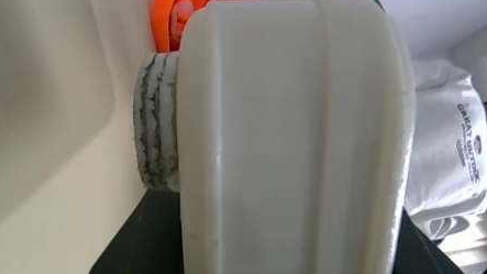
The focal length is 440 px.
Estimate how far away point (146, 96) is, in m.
0.067
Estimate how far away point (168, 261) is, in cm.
6.3
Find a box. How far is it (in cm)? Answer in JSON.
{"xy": [291, 157], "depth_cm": 5.9}
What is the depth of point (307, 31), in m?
0.061
